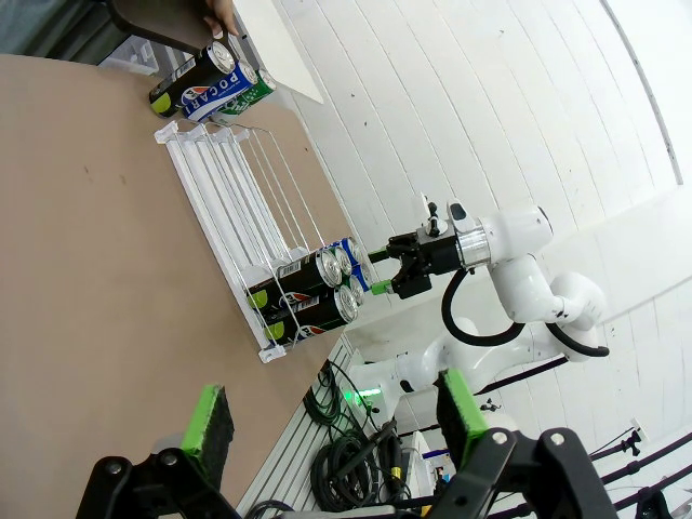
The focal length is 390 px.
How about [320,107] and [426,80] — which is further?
[320,107]

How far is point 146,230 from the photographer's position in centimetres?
43.6

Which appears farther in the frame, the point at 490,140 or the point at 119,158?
the point at 490,140

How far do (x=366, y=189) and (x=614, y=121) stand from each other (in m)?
1.453

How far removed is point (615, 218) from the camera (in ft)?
6.024

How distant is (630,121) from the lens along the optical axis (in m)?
1.627

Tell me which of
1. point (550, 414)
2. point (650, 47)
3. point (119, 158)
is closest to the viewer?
point (119, 158)

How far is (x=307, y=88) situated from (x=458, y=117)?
0.837 metres

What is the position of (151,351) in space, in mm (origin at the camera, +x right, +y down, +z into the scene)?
(-208, 94, 381)

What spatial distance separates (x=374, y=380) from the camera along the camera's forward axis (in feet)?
3.560

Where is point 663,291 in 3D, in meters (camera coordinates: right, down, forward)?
(2.008, 0.169, 1.888)

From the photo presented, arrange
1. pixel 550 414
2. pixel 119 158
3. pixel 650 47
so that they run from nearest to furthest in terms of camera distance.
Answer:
pixel 119 158 < pixel 650 47 < pixel 550 414

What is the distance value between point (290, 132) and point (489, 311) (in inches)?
62.65

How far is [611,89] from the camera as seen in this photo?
1.603 metres

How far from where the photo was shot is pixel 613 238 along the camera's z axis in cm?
187.4

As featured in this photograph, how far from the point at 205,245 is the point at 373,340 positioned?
1949mm

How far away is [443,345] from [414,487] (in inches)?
18.75

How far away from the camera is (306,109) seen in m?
2.012

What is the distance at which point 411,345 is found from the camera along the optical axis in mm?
2335

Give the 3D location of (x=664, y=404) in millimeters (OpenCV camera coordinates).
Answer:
(2463, 1081, 2153)

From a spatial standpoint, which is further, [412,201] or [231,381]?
[412,201]

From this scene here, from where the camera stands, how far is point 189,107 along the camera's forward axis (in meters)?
0.571

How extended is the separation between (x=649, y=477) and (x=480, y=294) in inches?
89.01
